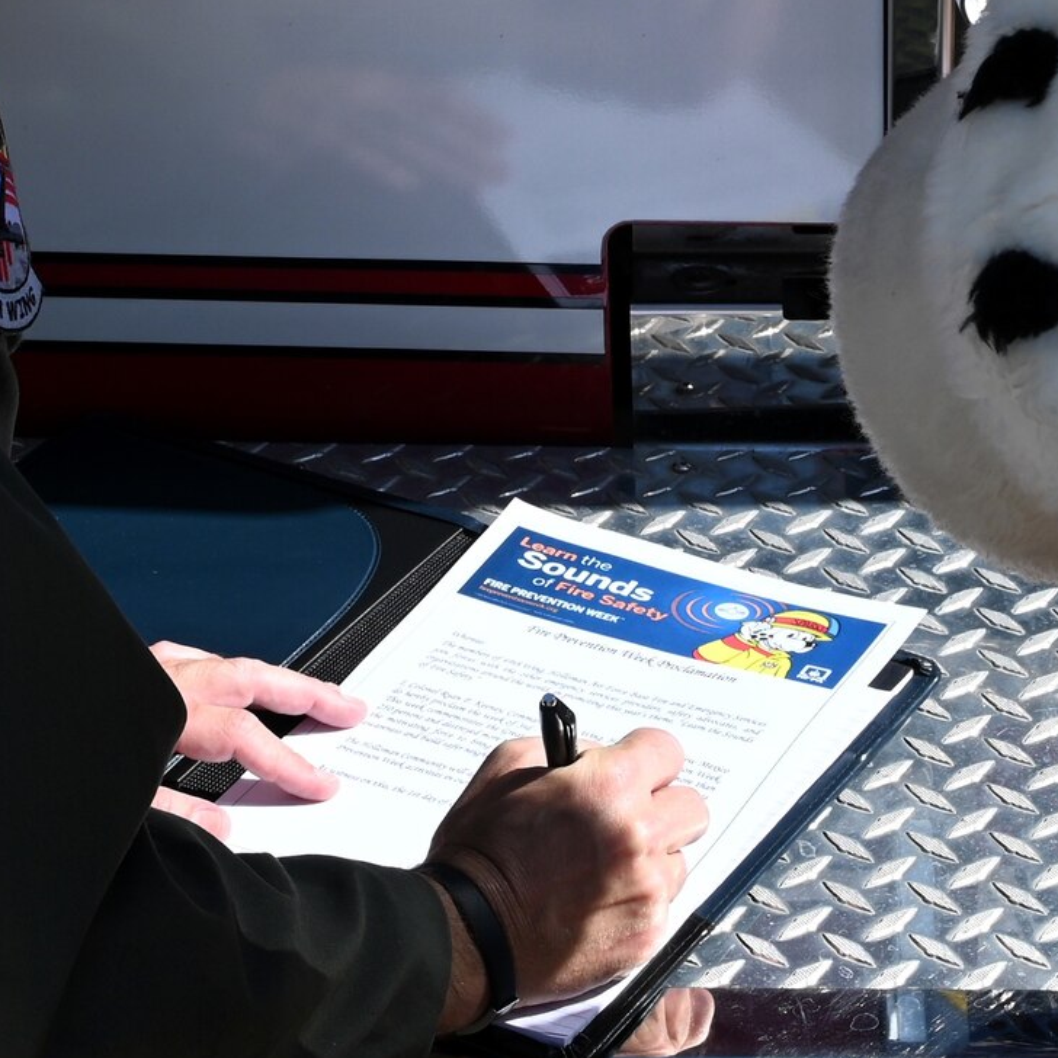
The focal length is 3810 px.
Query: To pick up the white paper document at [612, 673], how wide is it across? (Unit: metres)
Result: 0.21
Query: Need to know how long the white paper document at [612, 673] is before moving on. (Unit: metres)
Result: 0.31
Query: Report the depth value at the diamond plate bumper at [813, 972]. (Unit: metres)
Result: 1.52
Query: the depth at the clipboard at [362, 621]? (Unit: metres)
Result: 1.72
